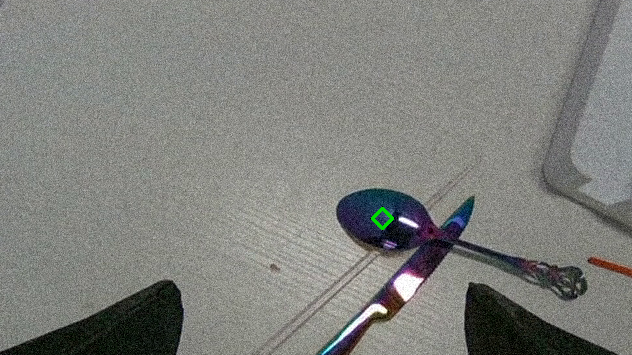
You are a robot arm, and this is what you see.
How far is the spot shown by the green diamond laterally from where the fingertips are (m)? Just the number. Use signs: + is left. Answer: -0.035
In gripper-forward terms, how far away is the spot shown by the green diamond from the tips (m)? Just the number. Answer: 0.157
